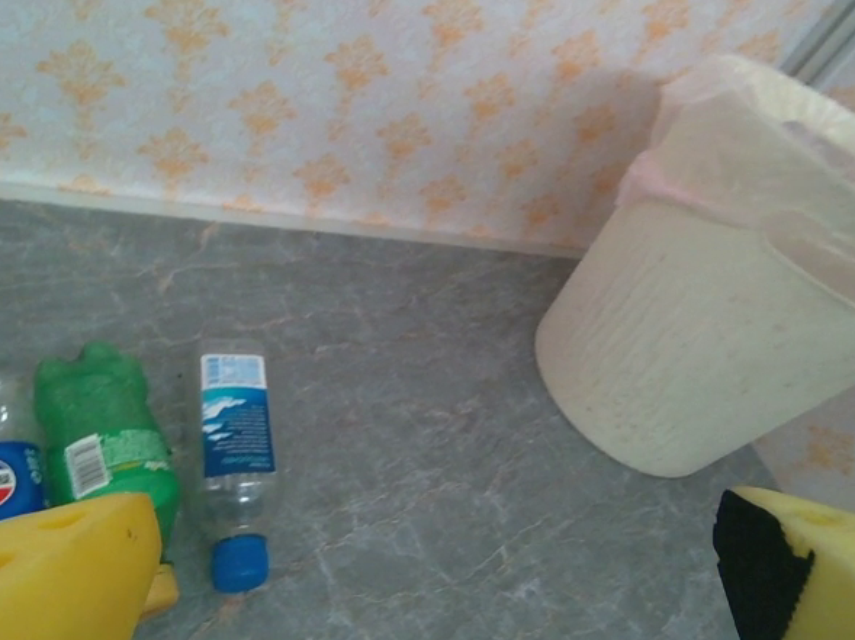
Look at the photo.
For an observer opposite the camera and looking at it, does the green bottle at (105,444) appear to the left of the blue cap at (240,558)?
Answer: No.
Swinging the camera left or right would put the blue cap at (240,558) closer to the centre of view. Which is it?
Answer: Left.
If the green bottle at (105,444) were nudged slightly to the right from the camera's view, would the green bottle at (105,444) and the Pocari Sweat bottle at (237,499) end up closer together or further apart?
Answer: Closer together.
Trimming the picture strip by strip from its bottom, does the blue cap at (240,558) survive longer than the green bottle at (105,444)?
Answer: No.
